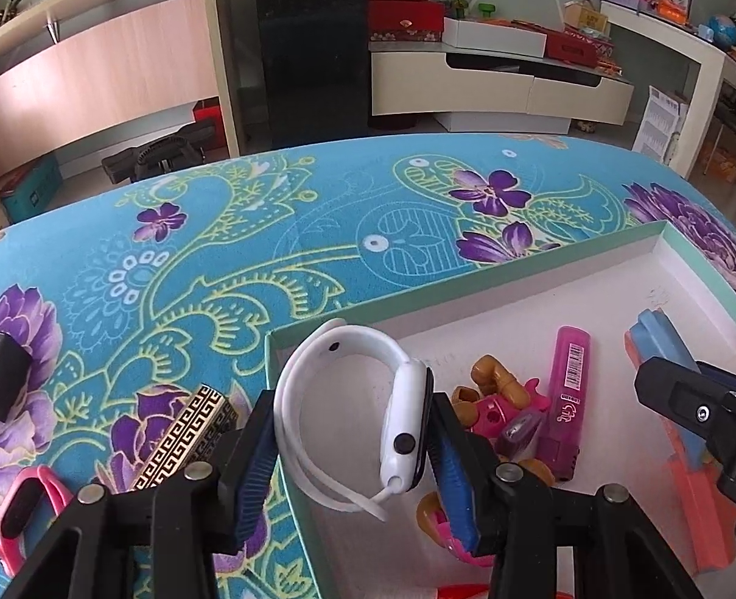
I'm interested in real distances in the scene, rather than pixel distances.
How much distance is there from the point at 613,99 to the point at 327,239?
1797 mm

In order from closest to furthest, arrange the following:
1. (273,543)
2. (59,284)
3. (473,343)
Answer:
(273,543)
(473,343)
(59,284)

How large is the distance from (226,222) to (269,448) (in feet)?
0.597

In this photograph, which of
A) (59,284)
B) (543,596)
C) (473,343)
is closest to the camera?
(543,596)

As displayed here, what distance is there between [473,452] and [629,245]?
215 mm

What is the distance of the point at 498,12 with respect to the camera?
1.212 metres

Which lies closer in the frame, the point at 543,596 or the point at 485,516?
the point at 543,596

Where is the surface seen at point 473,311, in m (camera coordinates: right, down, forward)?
(0.054, 0.006, 0.188)

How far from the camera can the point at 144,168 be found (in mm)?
821

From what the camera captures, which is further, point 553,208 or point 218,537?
point 553,208

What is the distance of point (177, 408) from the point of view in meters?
0.157

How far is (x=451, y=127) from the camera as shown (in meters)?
1.318

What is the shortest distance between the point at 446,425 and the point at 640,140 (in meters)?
1.881

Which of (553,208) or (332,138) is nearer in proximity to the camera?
(553,208)

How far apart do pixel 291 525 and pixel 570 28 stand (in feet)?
6.888

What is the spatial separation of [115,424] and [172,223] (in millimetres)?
146

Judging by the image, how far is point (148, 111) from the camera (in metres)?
1.023

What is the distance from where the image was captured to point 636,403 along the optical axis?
0.496 feet

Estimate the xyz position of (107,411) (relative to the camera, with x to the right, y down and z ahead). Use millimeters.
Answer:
(-131, 57, 149)

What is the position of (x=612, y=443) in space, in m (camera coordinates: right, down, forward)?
(0.115, 0.067, 0.139)

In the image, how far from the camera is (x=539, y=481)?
71mm

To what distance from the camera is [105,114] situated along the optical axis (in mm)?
960

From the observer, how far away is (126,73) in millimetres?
884
